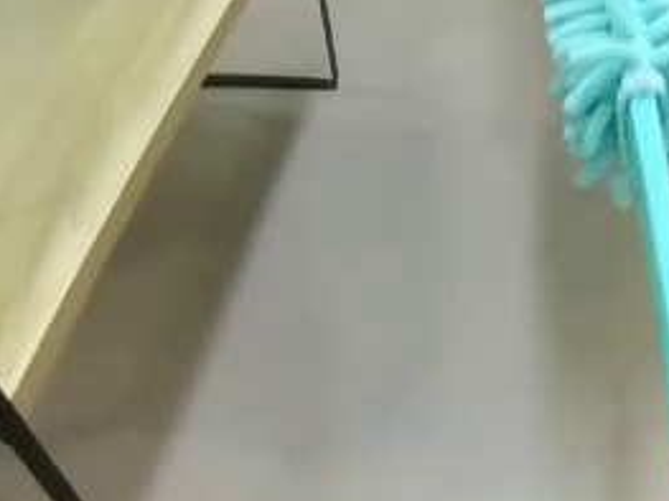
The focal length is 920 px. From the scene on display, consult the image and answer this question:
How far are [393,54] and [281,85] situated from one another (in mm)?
90

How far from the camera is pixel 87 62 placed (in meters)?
0.460

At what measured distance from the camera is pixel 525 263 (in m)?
0.544

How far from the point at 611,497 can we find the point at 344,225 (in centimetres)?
24.1

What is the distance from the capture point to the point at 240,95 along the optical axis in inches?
27.24

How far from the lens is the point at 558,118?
62.8 centimetres

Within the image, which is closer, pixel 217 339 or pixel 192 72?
pixel 192 72

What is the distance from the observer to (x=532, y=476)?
447mm

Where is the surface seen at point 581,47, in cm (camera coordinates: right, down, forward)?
(9.0, -7.4, 32.3)

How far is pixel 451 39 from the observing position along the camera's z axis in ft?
2.322

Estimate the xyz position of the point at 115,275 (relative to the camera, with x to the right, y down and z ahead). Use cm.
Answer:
(-13.9, 1.6, 57.9)

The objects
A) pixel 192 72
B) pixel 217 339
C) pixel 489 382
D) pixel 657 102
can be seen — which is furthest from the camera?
pixel 217 339

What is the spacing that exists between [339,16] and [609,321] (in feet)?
1.201

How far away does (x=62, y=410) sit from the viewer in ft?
1.674

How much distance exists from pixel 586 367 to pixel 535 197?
0.134m

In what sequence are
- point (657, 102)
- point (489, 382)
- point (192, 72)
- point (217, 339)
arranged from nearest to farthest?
1. point (657, 102)
2. point (192, 72)
3. point (489, 382)
4. point (217, 339)

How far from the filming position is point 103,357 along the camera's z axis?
1.749ft

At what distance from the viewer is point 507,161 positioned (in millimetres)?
605

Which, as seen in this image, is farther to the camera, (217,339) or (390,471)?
(217,339)

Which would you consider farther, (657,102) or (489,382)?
(489,382)

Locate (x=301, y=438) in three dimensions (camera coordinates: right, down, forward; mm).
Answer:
(-17, 99, 479)

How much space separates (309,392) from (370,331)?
5.2 cm

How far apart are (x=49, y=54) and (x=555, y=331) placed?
31.6 cm
